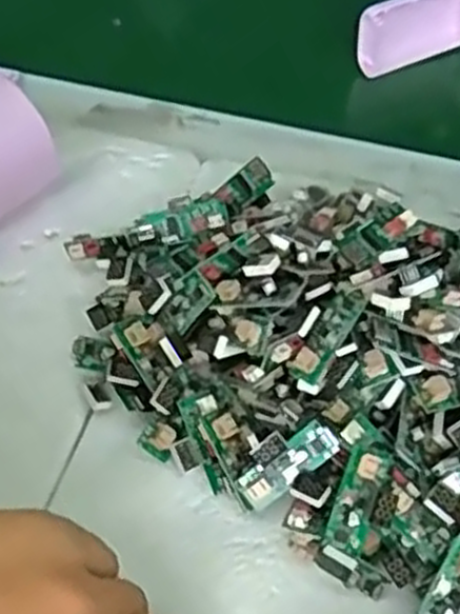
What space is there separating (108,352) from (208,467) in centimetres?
6.2

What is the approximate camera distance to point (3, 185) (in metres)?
0.38

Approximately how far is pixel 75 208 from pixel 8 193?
0.04 meters

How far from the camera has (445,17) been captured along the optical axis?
508 millimetres

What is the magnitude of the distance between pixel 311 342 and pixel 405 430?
0.160 feet

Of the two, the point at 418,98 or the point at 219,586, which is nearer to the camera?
the point at 219,586

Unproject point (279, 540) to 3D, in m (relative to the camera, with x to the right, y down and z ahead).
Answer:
(0.018, 0.087, 0.303)

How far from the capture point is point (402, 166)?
17.77 inches

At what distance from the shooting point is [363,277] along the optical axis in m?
0.31

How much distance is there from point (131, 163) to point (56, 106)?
0.07m

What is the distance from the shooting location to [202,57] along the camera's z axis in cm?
107.9

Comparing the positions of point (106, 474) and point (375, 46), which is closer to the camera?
point (106, 474)

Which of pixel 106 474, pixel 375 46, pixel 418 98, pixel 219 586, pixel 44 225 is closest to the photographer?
pixel 219 586

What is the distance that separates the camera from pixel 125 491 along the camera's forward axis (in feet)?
1.05

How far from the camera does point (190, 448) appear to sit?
316 mm

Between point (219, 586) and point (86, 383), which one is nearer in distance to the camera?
point (219, 586)

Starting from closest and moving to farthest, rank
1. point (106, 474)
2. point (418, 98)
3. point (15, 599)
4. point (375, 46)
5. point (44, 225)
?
point (15, 599), point (106, 474), point (44, 225), point (375, 46), point (418, 98)

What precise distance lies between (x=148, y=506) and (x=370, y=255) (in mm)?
127

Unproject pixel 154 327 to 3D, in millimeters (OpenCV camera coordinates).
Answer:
(-30, 8, 340)

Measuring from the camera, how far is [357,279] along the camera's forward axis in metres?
0.31

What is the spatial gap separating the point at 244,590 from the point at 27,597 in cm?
10.4

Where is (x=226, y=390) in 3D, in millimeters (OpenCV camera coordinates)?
(-1, 34, 336)

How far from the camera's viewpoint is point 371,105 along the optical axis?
1.761 feet
